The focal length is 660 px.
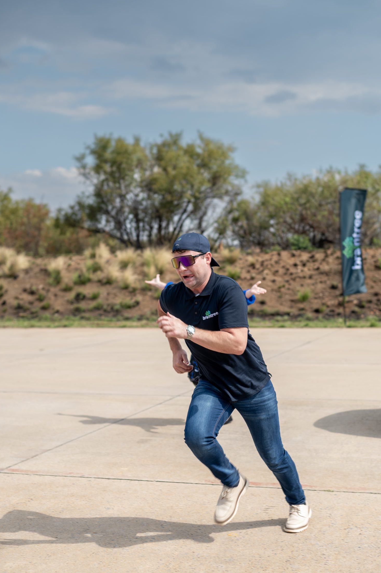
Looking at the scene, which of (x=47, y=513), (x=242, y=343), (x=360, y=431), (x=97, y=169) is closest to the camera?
(x=242, y=343)

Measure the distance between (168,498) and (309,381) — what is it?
5.04 meters

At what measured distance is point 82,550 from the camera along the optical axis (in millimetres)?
3686

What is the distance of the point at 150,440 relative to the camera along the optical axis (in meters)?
6.17

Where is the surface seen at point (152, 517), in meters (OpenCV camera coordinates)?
(-0.24, 1.48, 4.18)

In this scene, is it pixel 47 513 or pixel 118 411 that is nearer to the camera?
pixel 47 513

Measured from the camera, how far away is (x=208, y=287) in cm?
378

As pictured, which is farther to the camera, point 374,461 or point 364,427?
point 364,427

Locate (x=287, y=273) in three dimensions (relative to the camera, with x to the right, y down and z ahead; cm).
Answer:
(379, -50, 2554)

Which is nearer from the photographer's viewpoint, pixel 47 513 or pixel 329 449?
pixel 47 513

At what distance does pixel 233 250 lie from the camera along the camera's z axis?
27.7 m

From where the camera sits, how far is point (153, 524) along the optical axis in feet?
13.3

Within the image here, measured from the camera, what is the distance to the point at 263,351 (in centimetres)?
1283

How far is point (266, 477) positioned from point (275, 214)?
32.2m

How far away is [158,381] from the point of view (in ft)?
31.4

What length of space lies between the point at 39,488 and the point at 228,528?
1.56m

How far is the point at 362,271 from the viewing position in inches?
717

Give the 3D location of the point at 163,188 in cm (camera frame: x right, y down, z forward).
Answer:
(-152, -560, 3763)

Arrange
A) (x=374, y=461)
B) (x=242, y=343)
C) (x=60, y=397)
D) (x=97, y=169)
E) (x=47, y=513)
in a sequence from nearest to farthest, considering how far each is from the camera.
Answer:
(x=242, y=343), (x=47, y=513), (x=374, y=461), (x=60, y=397), (x=97, y=169)

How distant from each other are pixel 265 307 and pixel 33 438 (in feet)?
56.2

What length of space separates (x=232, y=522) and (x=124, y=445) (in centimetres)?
208

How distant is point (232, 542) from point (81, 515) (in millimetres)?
1056

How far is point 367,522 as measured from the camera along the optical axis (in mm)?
3999
